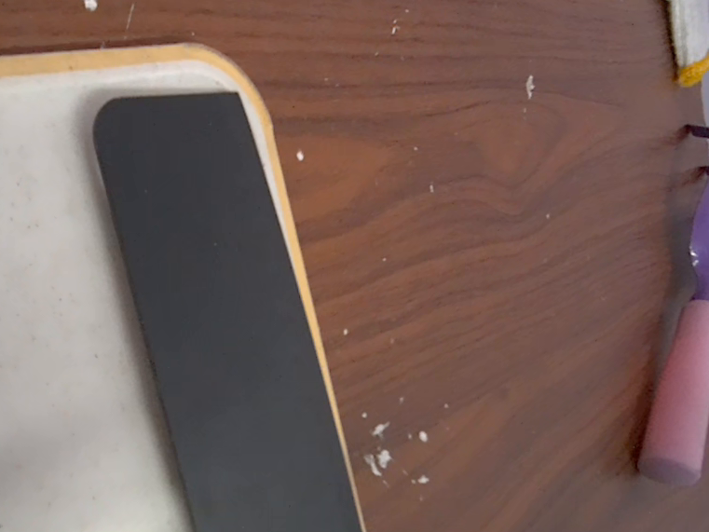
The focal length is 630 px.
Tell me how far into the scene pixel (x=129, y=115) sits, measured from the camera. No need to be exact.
16 centimeters
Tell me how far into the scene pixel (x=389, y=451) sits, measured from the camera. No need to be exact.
23 centimeters
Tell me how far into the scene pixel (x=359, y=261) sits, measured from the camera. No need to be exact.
23 centimeters
